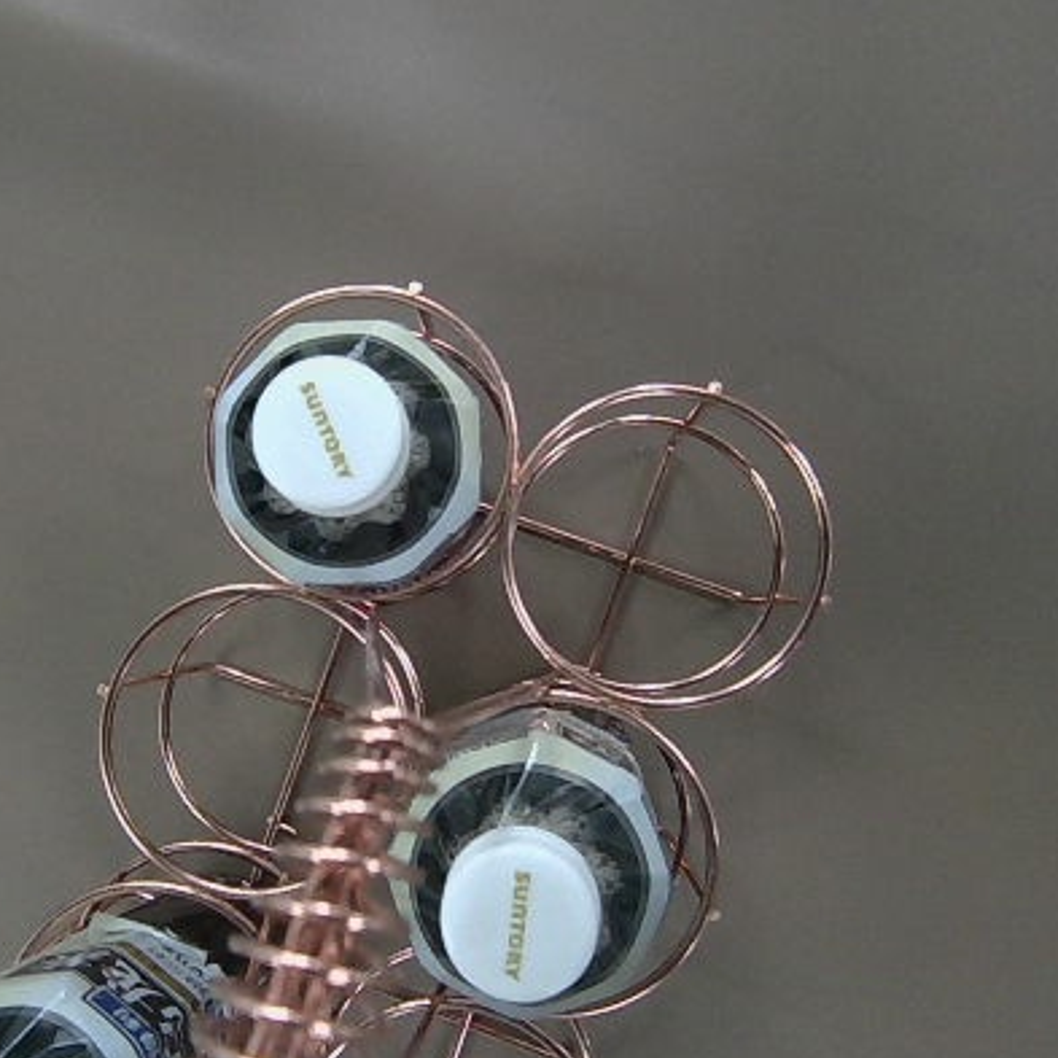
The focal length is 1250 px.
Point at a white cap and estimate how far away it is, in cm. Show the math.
Location: (523, 903)
Edge pixels: (520, 825), (520, 1002)
Span in the image = 1002 - 825 = 177 px
Actual span ≈ 3.5 cm
Depth = focal length * actual span / span in the image = 1250 * 3.5 / 177 = 24.7 cm
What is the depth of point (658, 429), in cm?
44.9
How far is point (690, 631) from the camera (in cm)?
44.7
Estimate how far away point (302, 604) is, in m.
0.46
